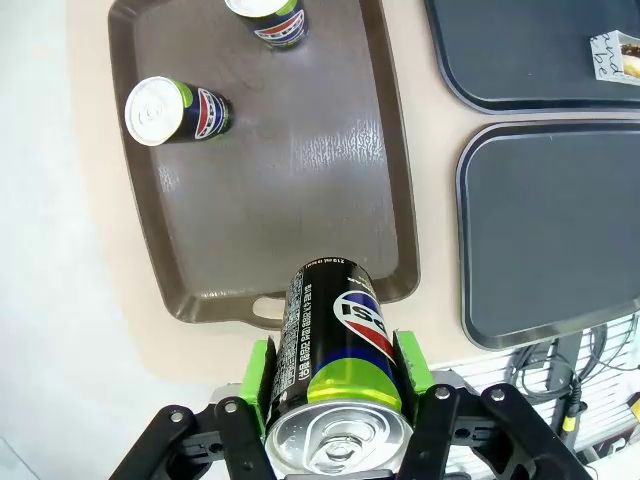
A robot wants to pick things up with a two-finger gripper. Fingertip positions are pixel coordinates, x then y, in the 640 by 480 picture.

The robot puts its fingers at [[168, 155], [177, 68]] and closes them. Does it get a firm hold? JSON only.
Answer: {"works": true}

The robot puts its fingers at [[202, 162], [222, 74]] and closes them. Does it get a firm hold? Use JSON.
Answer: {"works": false, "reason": "slips"}

